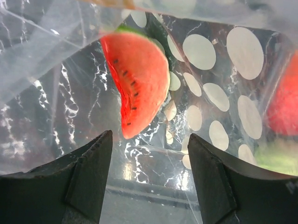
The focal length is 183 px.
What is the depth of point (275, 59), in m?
0.23
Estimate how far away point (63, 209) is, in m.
0.07
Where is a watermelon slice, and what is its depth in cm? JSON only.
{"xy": [137, 84], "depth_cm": 20.8}
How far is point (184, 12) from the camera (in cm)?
22.7
